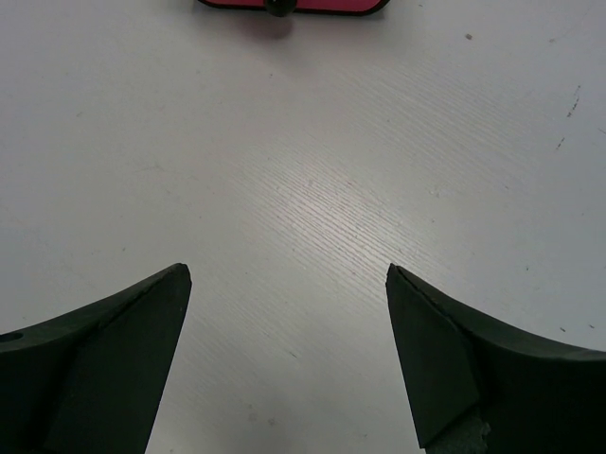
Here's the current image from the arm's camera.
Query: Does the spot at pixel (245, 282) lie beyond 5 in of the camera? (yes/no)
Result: yes
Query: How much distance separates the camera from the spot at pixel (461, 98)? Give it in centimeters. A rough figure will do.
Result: 33
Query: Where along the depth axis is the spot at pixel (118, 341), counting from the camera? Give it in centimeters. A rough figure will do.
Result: 9
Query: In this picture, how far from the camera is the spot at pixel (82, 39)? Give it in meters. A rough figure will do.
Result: 0.37
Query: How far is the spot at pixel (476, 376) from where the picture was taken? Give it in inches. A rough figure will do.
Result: 3
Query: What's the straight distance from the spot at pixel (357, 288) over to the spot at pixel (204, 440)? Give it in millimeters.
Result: 168
